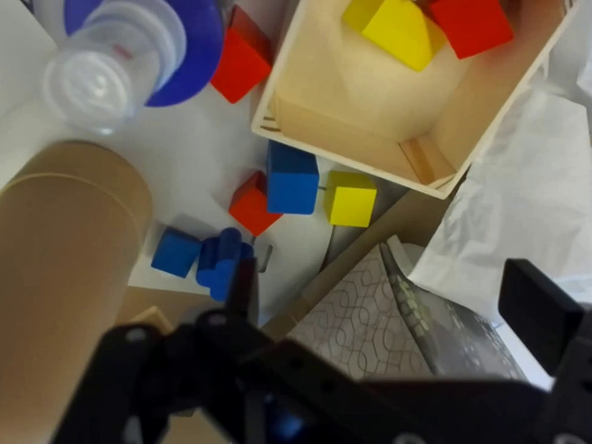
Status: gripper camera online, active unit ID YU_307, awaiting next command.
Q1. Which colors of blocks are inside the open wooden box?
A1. Yellow and red

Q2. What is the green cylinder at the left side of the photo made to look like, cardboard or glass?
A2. The cylinder is brown, not green, and looks like cardboard

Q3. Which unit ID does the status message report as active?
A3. The active unit ID is YU_307.

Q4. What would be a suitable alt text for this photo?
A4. Colorful blocks lie in and around an open wooden box, seen past a dark gripper.

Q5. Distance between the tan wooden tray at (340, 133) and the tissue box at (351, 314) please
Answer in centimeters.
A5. ~12.1 centimeters

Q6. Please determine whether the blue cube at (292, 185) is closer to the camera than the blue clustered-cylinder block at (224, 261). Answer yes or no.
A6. yes

